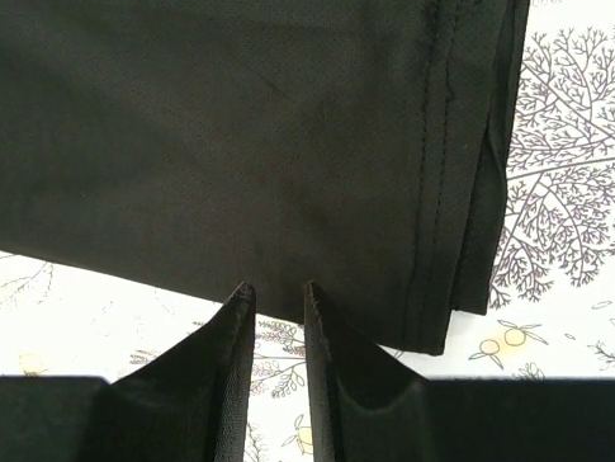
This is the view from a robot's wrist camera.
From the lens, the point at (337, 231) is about 17.5cm away.
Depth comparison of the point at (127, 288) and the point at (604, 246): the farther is the point at (127, 288).
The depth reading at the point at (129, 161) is 18.5cm.
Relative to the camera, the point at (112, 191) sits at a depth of 19.1cm.
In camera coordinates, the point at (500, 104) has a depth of 15.2cm.
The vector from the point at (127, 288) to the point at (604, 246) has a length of 17.4cm.
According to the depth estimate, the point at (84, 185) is 19.3cm from the camera.
